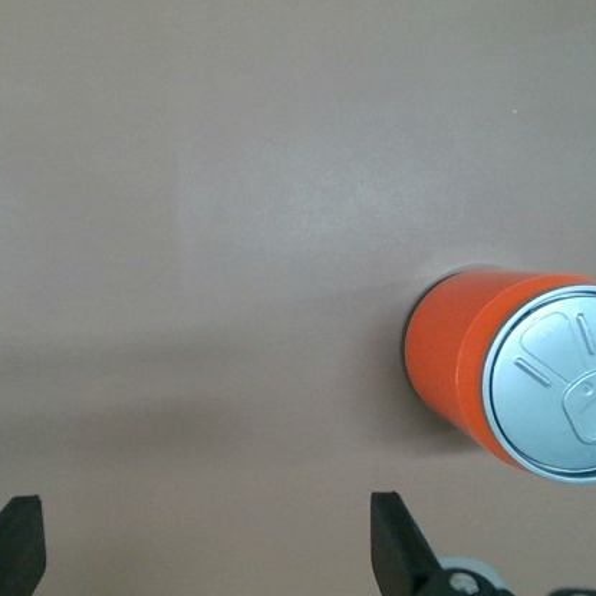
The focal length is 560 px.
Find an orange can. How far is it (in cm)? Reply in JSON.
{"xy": [552, 368], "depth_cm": 45.9}
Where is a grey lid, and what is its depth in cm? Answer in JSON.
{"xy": [583, 372], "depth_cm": 45.8}
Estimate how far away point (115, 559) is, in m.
0.680
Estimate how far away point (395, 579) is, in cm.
12.5
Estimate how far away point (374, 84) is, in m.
0.634
